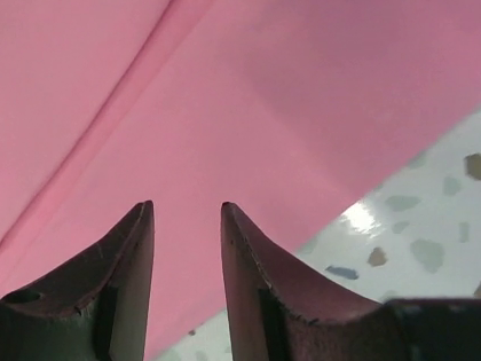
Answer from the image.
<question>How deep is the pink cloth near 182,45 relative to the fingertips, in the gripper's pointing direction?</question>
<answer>105mm</answer>
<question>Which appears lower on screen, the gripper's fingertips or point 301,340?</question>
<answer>point 301,340</answer>
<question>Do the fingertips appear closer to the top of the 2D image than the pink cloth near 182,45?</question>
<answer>no</answer>
